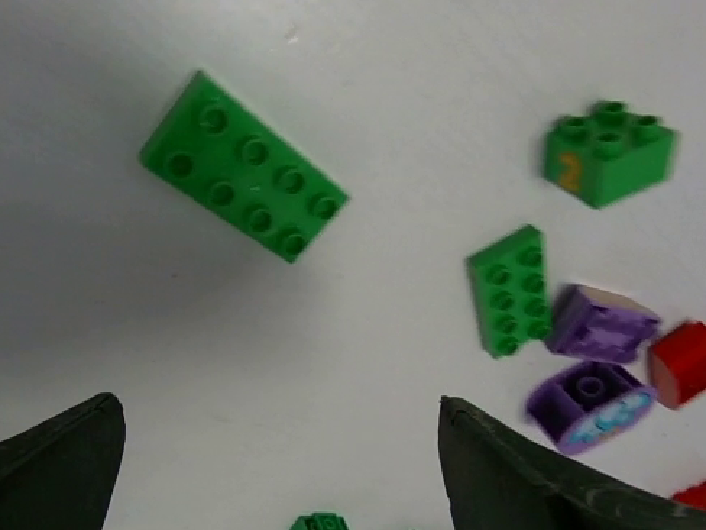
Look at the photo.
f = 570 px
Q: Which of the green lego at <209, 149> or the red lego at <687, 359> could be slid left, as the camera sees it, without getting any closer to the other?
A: the green lego
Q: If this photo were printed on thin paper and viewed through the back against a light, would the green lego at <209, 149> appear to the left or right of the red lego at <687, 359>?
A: right
